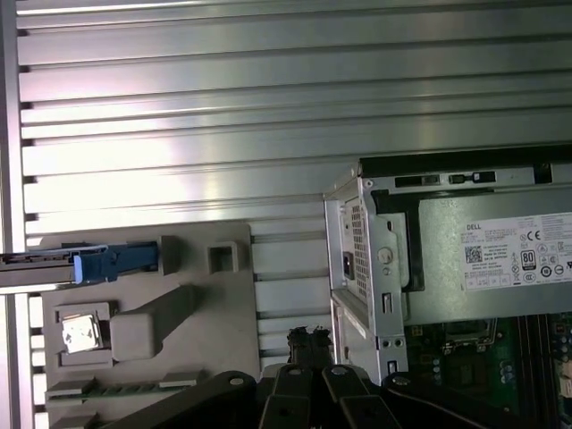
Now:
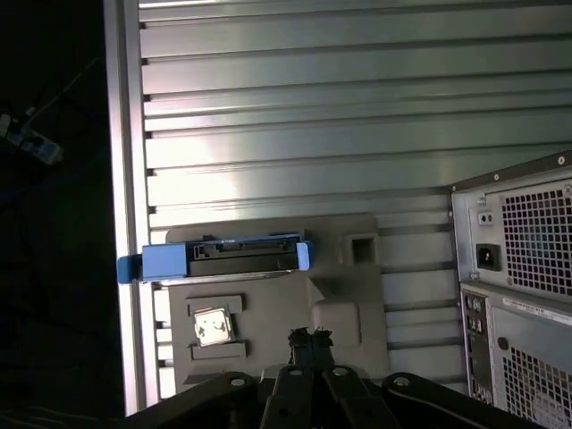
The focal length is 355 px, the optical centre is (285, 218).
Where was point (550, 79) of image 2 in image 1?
[430, 86]
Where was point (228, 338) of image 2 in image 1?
[95, 344]
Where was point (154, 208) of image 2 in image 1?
[34, 215]
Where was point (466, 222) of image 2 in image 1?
[338, 230]
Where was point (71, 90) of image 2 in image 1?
hidden
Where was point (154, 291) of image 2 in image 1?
[29, 298]
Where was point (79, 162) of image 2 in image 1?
hidden
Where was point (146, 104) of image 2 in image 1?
[23, 111]
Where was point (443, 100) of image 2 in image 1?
[321, 107]
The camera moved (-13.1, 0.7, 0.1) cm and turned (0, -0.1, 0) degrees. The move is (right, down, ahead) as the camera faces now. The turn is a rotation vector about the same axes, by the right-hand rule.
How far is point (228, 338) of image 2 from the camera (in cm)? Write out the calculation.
In image 1: (95, 344)
Lens distortion: small
With the camera's turn undone = (95, 344) rotated by (0, 0.1, 0) degrees = (96, 344)
Parallax in x = 96 − 228 = -132 px
Pixels from centre = 96 − 285 = -189 px
Depth = (focal length × move right − pixels from centre × move ahead) ÷ parallax = (355 × (-13.1) − (-189) × 0.1) ÷ (-132) = (-4650.5 − (-18.9)) ÷ (-132) = -4631.6 ÷ (-132) = 35.1 cm
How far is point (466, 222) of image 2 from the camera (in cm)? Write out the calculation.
In image 1: (338, 230)
Lens distortion: small
With the camera's turn undone = (338, 230) rotated by (0, 0.1, 0) degrees = (339, 230)
Parallax in x = 339 − 466 = -127 px
Pixels from centre = 339 − 285 = 54 px
Depth = (focal length × move right − pixels from centre × move ahead) ÷ parallax = (355 × (-13.1) − 54 × 0.1) ÷ (-127) = (-4650.5 − 5.4) ÷ (-127) = -4655.9 ÷ (-127) = 36.7 cm
